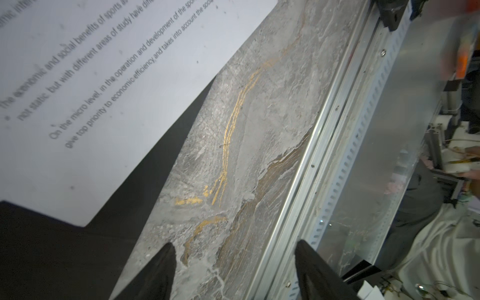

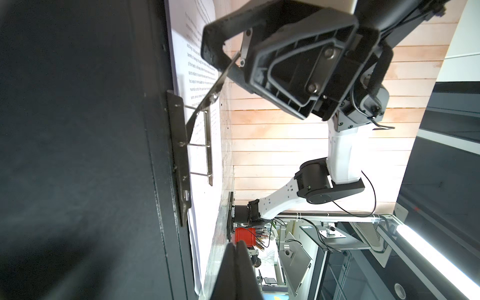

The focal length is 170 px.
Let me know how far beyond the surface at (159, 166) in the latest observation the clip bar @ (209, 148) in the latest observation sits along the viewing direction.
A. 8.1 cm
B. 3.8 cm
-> B
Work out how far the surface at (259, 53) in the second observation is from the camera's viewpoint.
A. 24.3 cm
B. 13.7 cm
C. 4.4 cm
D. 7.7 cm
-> D
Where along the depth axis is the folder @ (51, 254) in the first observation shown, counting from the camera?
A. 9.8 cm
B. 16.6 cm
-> A
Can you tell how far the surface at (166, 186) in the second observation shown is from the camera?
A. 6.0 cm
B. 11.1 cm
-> B
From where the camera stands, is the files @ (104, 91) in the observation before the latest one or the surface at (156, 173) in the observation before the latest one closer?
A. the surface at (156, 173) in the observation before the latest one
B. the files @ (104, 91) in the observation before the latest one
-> B
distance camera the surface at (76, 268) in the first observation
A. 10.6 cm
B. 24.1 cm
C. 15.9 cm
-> A
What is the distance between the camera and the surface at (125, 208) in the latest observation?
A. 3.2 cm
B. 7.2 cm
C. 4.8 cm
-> B
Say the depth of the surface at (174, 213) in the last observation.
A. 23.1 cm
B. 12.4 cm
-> B
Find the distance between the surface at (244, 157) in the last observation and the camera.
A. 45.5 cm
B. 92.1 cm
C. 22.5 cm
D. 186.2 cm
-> B
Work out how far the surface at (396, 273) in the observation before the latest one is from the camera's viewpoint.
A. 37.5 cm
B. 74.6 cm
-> B
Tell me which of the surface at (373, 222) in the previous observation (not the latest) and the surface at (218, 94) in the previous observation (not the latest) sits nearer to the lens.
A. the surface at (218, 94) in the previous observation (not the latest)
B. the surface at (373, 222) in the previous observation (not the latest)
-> A
